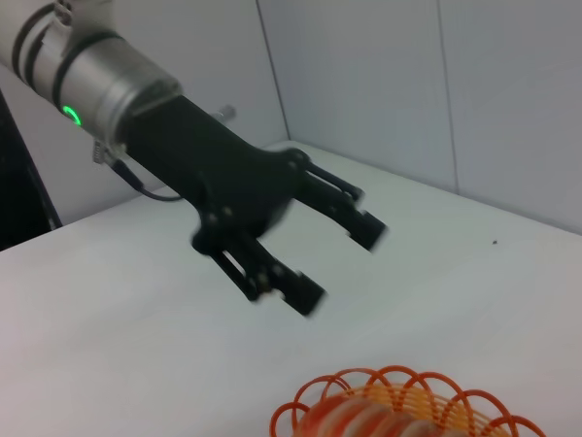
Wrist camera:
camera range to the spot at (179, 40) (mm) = 937
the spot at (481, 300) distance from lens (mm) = 498
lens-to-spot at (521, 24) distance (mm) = 527
